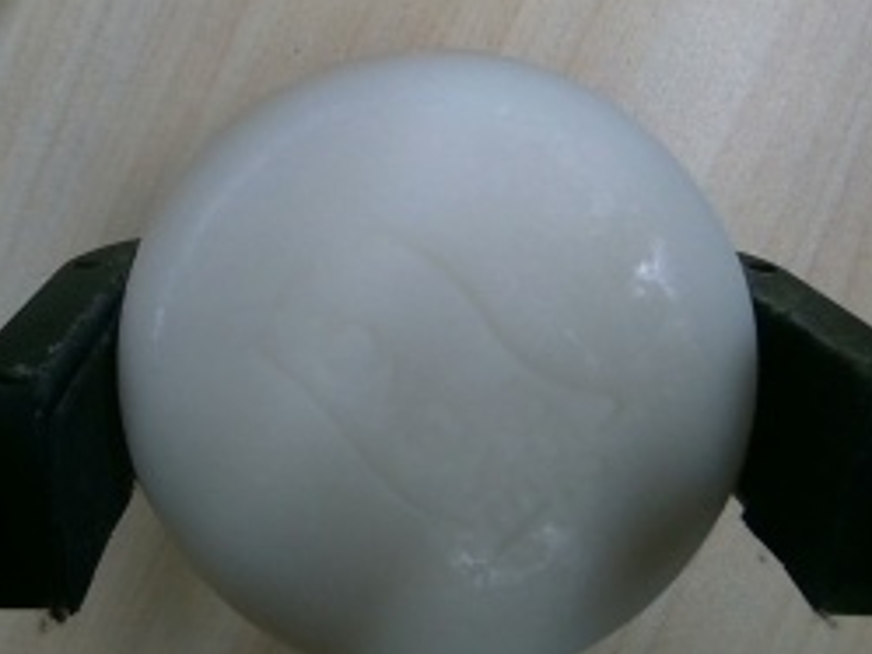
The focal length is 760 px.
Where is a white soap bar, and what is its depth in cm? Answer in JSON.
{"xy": [436, 333], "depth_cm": 7.0}
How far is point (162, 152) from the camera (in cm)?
12.4
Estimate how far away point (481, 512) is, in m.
0.071
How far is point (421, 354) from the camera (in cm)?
7.1
